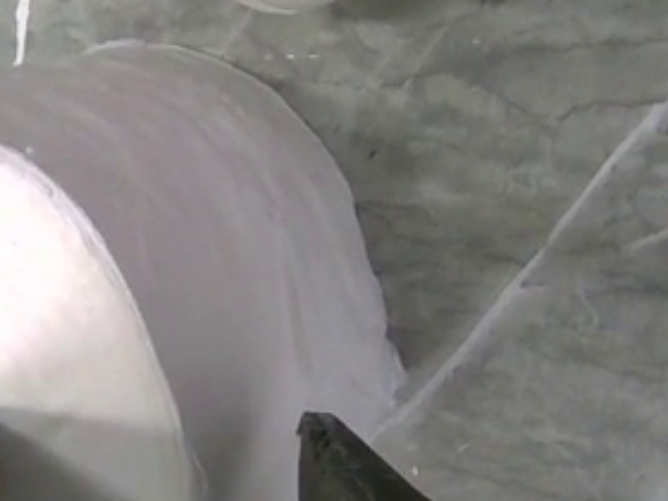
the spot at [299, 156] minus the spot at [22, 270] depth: 7.6 centimetres
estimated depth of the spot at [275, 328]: 16.2 centimetres
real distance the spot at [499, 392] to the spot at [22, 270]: 12.5 centimetres
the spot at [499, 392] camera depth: 22.5 centimetres
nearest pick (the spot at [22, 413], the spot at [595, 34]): the spot at [22, 413]
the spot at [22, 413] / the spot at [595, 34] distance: 12.9 centimetres
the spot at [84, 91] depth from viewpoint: 16.2 centimetres
